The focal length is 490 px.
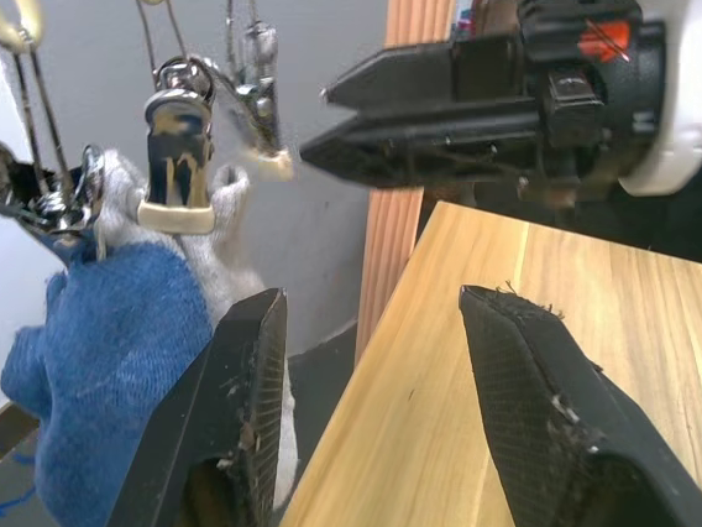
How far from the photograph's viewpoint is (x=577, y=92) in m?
0.122

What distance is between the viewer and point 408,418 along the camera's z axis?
33.0cm

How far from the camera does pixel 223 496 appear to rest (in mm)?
59

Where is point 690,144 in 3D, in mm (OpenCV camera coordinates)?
(84, -30, 121)

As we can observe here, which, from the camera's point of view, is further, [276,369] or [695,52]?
[695,52]

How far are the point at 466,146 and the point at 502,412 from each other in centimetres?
7.5

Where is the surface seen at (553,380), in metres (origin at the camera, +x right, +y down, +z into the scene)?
(0.027, 0.016, 0.066)

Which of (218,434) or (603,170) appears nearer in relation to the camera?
(218,434)

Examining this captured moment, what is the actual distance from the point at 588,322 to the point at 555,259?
8.4cm

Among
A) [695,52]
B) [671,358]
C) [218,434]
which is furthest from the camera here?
[671,358]

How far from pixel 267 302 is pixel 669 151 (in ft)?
0.355

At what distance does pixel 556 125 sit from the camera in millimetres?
123

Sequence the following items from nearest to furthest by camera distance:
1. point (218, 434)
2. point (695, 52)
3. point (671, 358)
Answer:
point (218, 434) → point (695, 52) → point (671, 358)

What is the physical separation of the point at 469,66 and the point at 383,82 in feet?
0.099

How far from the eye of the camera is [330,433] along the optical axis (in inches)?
12.53

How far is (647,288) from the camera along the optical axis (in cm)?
45.9

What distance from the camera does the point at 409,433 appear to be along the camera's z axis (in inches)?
12.64

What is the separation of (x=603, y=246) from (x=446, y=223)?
0.535 feet

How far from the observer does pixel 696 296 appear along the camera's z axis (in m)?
0.455

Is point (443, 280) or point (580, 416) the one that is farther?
point (443, 280)

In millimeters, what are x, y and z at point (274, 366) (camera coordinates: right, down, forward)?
(-13, 17, 80)

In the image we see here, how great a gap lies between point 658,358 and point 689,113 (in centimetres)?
33.5

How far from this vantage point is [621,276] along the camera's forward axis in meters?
0.471
